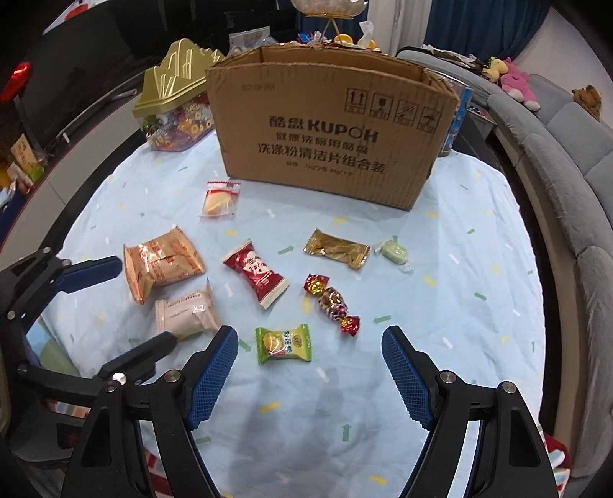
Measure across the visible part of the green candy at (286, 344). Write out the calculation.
True span: about 4.3 cm
Endpoints: (257, 347), (311, 342)
Span in pixels = sqrt((311 - 257)^2 + (347 - 342)^2) = 54 px
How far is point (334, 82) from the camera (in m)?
0.15
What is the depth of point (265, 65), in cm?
14.4
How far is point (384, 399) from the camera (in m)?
0.16
